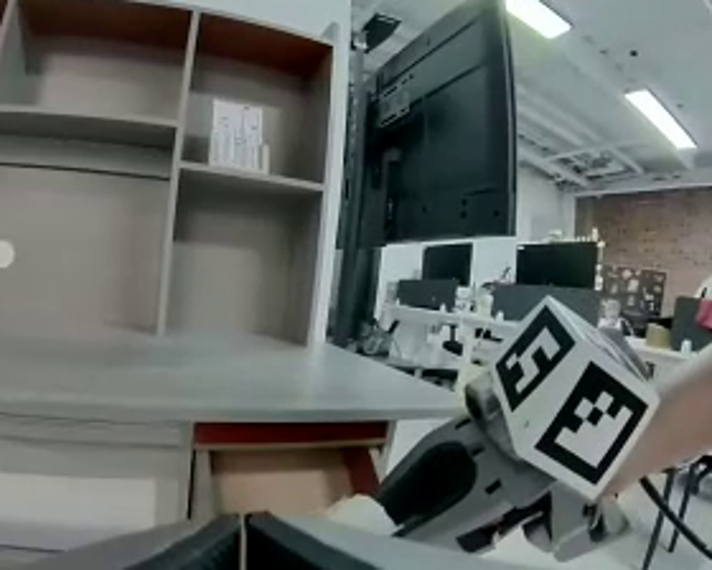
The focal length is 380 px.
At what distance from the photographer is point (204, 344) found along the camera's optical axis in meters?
0.521

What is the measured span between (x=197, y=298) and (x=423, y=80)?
0.987 metres

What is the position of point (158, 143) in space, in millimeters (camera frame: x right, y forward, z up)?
(-331, 601, 260)

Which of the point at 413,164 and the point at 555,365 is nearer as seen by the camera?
the point at 555,365

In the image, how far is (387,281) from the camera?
4.227 meters

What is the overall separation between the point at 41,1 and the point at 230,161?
435mm

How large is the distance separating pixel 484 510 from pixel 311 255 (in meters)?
0.538

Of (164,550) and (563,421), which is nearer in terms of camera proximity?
(164,550)

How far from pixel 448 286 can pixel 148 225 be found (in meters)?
2.922

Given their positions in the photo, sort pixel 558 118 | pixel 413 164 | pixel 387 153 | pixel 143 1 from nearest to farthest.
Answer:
pixel 143 1
pixel 413 164
pixel 387 153
pixel 558 118

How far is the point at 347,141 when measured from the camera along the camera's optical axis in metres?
1.339

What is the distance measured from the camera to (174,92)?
25.45 inches

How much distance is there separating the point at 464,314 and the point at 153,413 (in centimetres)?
307.8

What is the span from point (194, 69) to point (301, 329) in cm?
55.0

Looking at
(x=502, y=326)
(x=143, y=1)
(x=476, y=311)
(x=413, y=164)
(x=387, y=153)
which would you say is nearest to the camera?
(x=143, y=1)

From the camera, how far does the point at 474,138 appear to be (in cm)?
101.5

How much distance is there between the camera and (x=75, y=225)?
1.834 feet

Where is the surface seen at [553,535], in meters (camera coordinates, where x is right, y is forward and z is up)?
(0.126, 0.203, -0.142)

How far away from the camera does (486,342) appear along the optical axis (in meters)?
3.010

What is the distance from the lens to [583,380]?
188 mm

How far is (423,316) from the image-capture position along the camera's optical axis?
3.619 m

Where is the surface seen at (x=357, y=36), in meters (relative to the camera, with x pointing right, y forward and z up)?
(0.050, 1.393, 0.945)

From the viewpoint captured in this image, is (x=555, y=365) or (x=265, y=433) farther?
(x=265, y=433)
